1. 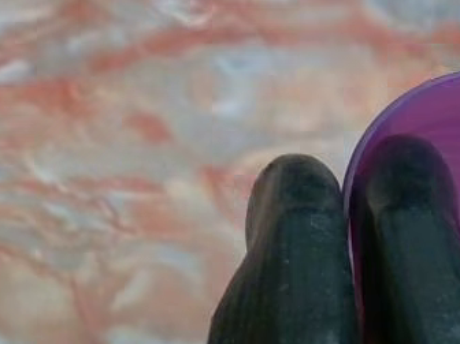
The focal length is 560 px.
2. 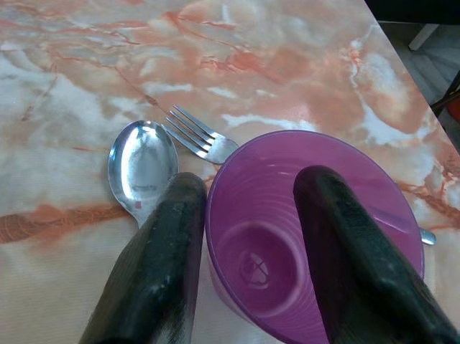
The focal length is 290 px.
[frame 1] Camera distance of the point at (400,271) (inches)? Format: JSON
{"value_in": 2.5}
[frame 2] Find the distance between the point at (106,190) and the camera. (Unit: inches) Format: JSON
{"value_in": 6.9}
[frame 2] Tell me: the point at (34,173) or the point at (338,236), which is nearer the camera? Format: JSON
{"value": "point at (338,236)"}
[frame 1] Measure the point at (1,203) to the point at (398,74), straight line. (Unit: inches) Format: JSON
{"value_in": 10.2}
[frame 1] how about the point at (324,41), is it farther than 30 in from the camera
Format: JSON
{"value": false}
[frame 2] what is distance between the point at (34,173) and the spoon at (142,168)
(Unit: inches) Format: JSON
{"value_in": 2.7}
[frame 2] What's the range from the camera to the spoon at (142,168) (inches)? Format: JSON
{"value_in": 6.6}
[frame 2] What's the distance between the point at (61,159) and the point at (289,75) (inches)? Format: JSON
{"value_in": 7.5}
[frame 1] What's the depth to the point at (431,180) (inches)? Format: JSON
{"value_in": 3.3}
